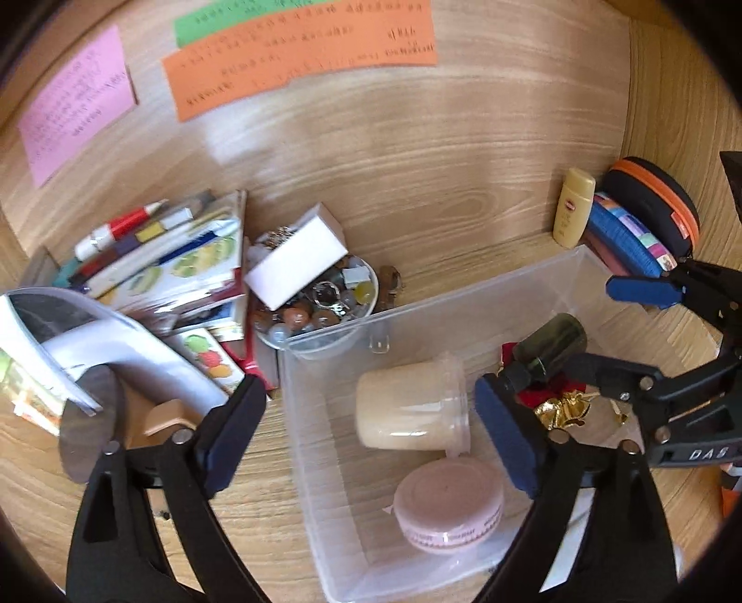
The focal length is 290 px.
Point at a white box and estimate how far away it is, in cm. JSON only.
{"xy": [297, 260], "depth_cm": 18.8}
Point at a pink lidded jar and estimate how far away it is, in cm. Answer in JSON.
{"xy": [450, 506], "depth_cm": 11.3}
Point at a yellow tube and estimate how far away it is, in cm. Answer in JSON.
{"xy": [573, 209], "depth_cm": 26.5}
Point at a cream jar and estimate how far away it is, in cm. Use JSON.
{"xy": [408, 408], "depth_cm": 15.2}
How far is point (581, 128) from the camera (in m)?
0.233
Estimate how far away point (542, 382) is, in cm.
17.0
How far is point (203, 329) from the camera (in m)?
0.152
